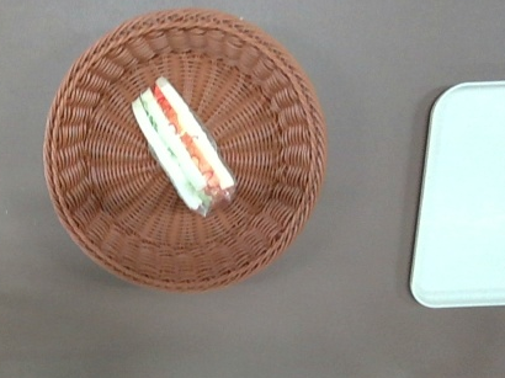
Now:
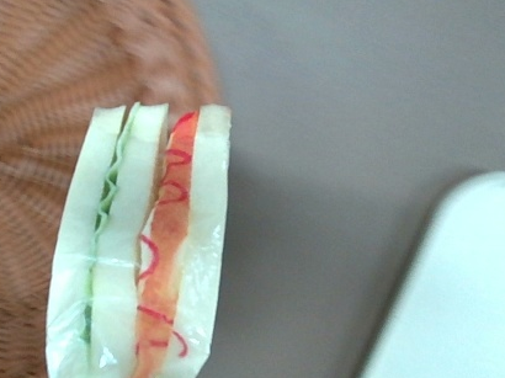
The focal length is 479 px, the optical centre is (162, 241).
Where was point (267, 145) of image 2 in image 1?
[332, 108]
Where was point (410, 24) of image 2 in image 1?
[386, 27]
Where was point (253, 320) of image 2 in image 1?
[350, 203]
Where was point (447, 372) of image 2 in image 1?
[464, 198]
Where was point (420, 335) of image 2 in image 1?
[442, 182]
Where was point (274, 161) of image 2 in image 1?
[337, 115]
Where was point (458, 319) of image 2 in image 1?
[460, 167]
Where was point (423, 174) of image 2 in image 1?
[415, 97]
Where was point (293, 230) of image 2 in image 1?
[358, 148]
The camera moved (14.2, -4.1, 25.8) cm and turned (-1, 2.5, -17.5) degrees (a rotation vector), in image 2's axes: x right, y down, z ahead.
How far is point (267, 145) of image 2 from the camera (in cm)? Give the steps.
Match in image 1: (332, 108)
Lens distortion: small
Corrected for the turn = (332, 108) rotated by (1, -2.5, 17.5) degrees = (343, 155)
Parallax in x = 343 - 267 = 76 px
Pixels from centre = 343 - 162 = 181 px
Depth = (focal length × move right - pixels from centre × move ahead) / parallax = (479 × 14.2 - 181 × 25.8) / 76 = (6801.8 - 4669.8) / 76 = 2132 / 76 = 28.1 cm
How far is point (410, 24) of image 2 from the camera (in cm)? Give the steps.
Match in image 1: (386, 27)
Lens distortion: small
Corrected for the turn = (386, 27) rotated by (1, -2.5, 17.5) degrees = (417, 95)
Parallax in y = 95 - 24 = 71 px
Pixels from centre = 95 - 241 = -146 px
Depth = (focal length × move down - pixels from centre × move ahead) / parallax = (479 × (-4.1) - (-146) × 25.8) / 71 = (-1963.9 - (-3766.8)) / 71 = 1802.9 / 71 = 25.4 cm
